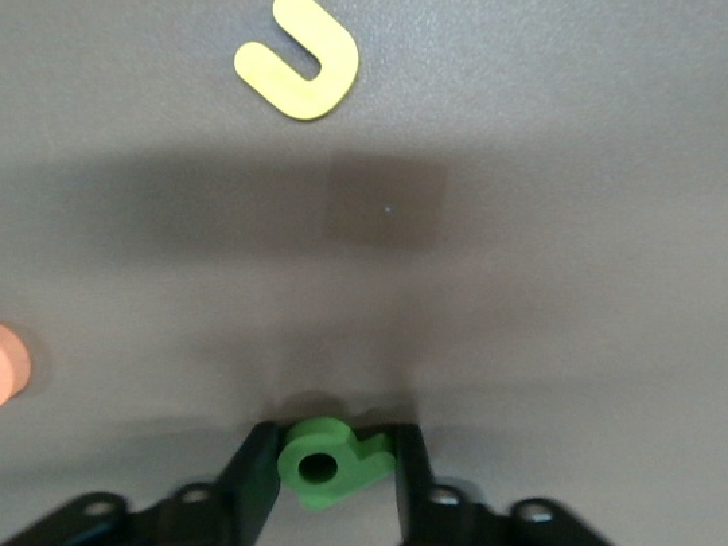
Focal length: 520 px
The depth of the point at <681, 301> minus the depth of the point at <537, 503> comes out to 31 mm.
